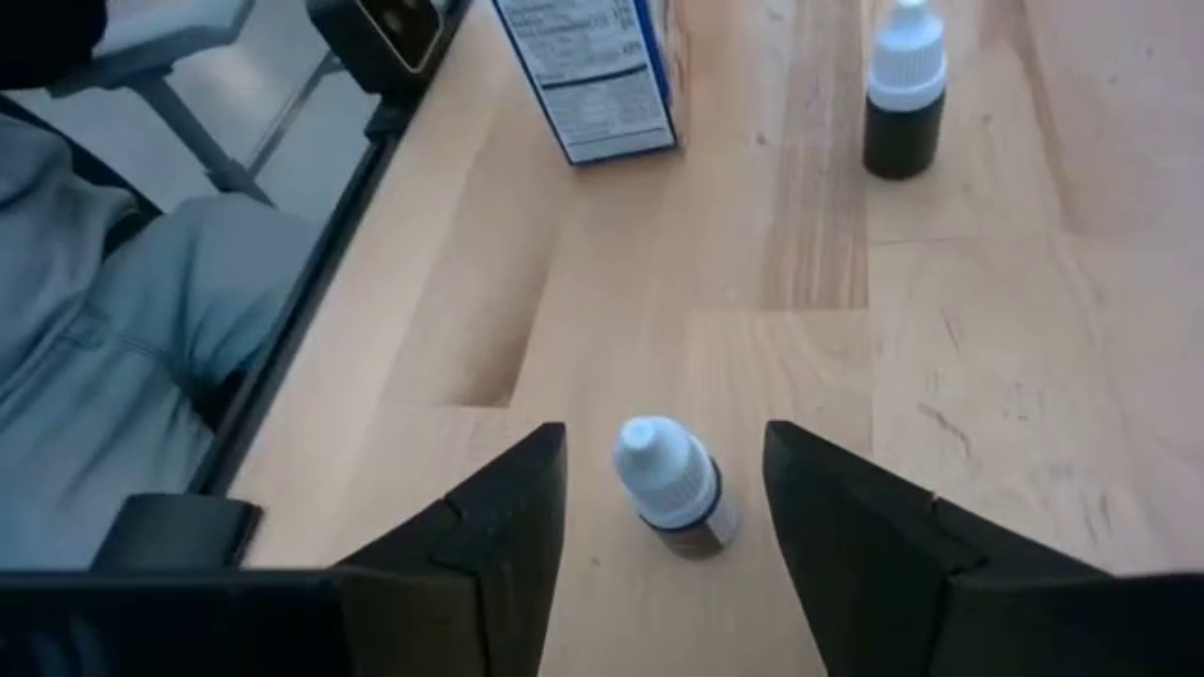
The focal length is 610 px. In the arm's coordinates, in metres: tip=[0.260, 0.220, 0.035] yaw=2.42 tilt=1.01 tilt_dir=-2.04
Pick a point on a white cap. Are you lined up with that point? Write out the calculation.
White cap: at (672, 493)
Spot straight below the gripper: (664, 447)
Error right in the image ≈ 0.000 m
Error up in the image ≈ -0.006 m
Image right, in the arm's axes = (cos(yaw), sin(yaw)) = (cos(2.42), sin(2.42)) = (-0.751, 0.661)
Image up, in the arm's axes = (-sin(yaw), cos(yaw)) = (-0.661, -0.751)
Move = error right * image right + error up * image up = 0.000 * (-0.751, 0.661) + (-0.006) * (-0.661, -0.751) = (0.004, 0.005) m
New position = tip + move = (0.260, 0.220) + (0.004, 0.005) = (0.264, 0.225) m
Distance to move = sqrt(0.004^2 + 0.005^2) = 0.006 m
Lined up (within 0.02 m)? 0.006 < 0.02, so yes
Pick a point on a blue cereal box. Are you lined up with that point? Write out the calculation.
Blue cereal box: at (586, 70)
Spot straight below the gripper: (664, 447)
Error right in the image ≈ -0.016 m
Error up in the image ≈ 0.121 m
Image right, in the arm's axes = (cos(yaw), sin(yaw)) = (cos(2.42), sin(2.42)) = (-0.751, 0.661)
Image up, in the arm's axes = (-sin(yaw), cos(yaw)) = (-0.661, -0.751)
Move = error right * image right + error up * image up = -0.016 * (-0.751, 0.661) + 0.121 * (-0.661, -0.751) = (-0.068, -0.101) m
New position = tip + move = (0.260, 0.220) + (-0.068, -0.101) = (0.192, 0.119) m
Distance to move = sqrt((-0.068)^2 + (-0.101)^2) = 0.122 m
Lined up (within 0.02 m)? 0.122 >= 0.02, so no
